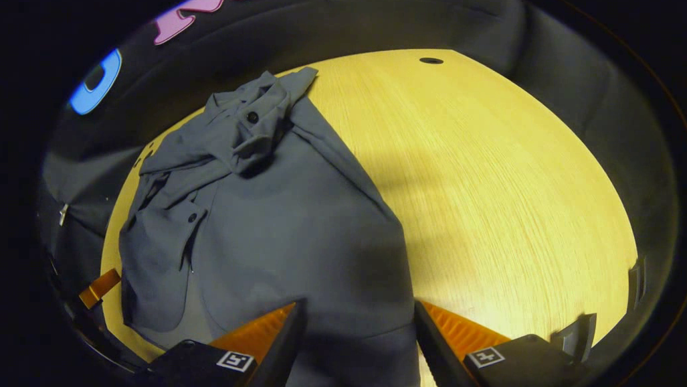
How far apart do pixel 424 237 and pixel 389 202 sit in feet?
0.153

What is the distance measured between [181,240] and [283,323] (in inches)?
6.74

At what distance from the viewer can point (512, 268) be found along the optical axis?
0.400ft

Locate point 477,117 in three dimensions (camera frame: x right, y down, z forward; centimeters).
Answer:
(17.4, -12.1, 23.0)

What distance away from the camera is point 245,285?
162mm

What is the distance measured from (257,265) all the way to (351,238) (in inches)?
3.56

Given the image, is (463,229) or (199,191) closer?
(463,229)

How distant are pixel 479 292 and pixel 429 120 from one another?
223mm

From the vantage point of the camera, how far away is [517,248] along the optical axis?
0.130 meters

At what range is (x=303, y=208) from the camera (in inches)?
7.83

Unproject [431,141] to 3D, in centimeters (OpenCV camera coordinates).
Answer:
(9.6, -6.7, 21.8)

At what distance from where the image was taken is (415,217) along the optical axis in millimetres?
171

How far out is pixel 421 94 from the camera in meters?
0.281

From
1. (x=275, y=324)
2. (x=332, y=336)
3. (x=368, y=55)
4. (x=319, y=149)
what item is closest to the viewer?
(x=275, y=324)

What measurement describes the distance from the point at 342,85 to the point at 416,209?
0.304 meters

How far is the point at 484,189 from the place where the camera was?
16.9 cm

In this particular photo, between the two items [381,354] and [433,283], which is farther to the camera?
[433,283]

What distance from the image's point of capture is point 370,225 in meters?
0.174

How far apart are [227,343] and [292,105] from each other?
1.117 ft

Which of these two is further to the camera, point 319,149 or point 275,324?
point 319,149

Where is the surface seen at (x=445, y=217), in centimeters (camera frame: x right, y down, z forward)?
(8.5, 2.2, 16.4)

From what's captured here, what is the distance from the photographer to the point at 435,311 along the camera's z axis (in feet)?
0.357

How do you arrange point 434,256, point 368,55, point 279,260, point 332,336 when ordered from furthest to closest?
point 368,55 → point 279,260 → point 434,256 → point 332,336
